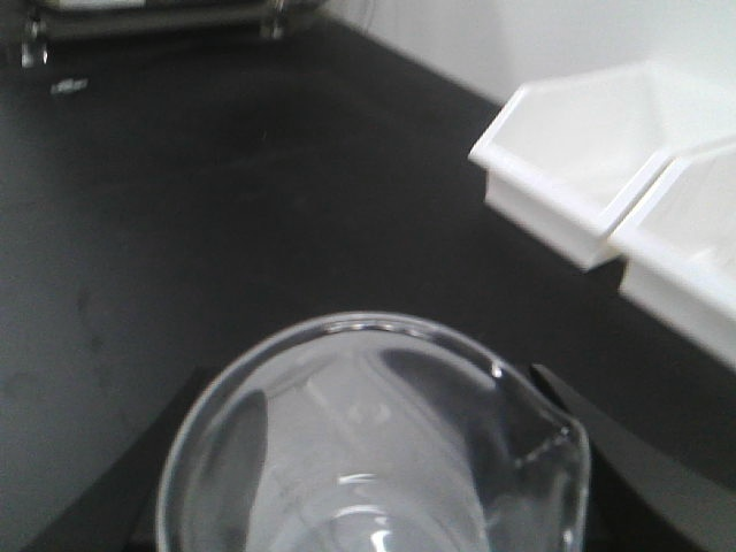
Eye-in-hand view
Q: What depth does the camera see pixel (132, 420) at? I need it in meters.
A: 0.355 m.
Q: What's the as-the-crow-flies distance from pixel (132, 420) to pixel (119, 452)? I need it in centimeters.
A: 2.2 cm.
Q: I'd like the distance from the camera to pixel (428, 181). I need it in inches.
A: 24.2 in.
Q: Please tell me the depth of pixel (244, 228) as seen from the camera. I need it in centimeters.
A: 52.1 cm.
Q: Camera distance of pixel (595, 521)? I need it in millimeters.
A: 85 mm.
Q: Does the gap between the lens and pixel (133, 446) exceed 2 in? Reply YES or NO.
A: YES.
